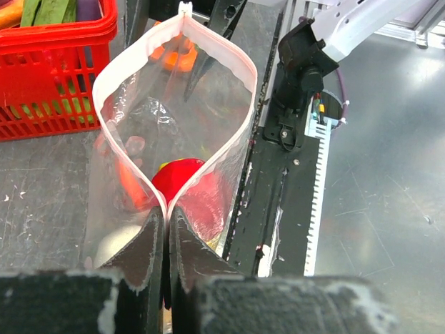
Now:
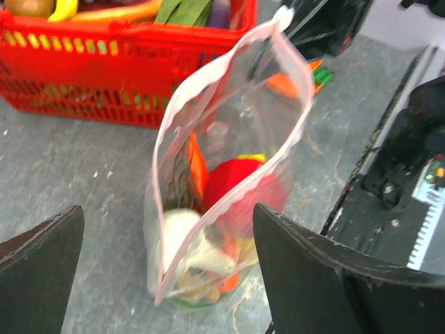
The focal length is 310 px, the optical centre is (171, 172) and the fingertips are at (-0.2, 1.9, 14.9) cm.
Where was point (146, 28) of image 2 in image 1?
[2, 35]
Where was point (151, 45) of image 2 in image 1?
[17, 51]
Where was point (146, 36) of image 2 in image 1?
[6, 44]
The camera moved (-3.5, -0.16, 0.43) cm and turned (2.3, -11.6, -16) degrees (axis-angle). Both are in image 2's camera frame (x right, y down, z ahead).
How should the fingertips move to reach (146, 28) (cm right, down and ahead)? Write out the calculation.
Same point in image 1: (2, 35)
Lens distortion: small
Without the rotation = (2, 35) rotated by (-2.3, 11.6, 16) degrees = (115, 29)
Shift in x = 115 - 146 = -31 px
Pixels from centre = 115 - 171 = -56 px
Depth = (focal length * move right - pixels from centre * move ahead) / shift = (310 * (-3.5) - (-56) * 0.43) / (-31) = (-1085 - (-24.08)) / (-31) = -1060.92 / (-31) = 34.2 cm
Right of the camera = (x - centre x) * depth / focal length = (146 - 171) * 34.2 / 310 = -2.8 cm
Down from the camera = (y - centre y) * depth / focal length = (28 - 172) * 34.2 / 310 = -15.9 cm
From the fingertips = (right, down, depth) - fingertips = (-2.8, -15.9, 34.2) - (-0.2, 1.9, 14.9) = (-2.6, -17.8, 19.3) cm
Would the fingertips close on that exact spot? no
